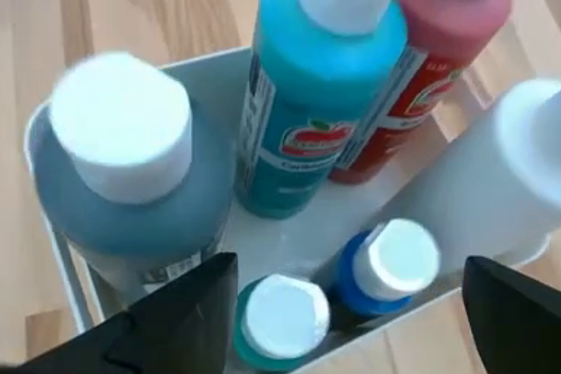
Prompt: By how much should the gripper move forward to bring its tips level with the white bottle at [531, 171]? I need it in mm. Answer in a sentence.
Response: Measured along the approach axis, the fingertips are short of the white bottle at [531, 171] by 46 millimetres.

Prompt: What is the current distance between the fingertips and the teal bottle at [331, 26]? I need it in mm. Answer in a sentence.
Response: Right now, the teal bottle at [331, 26] is 79 millimetres from the gripper tips.

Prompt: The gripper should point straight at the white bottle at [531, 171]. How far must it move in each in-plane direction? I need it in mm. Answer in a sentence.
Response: To face the white bottle at [531, 171] head-on, the hand should translate 60 millimetres to the right and 10 millimetres up.

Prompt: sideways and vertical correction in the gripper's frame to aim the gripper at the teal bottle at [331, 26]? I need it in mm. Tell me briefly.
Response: Shift 3 millimetres to the left and 53 millimetres up.

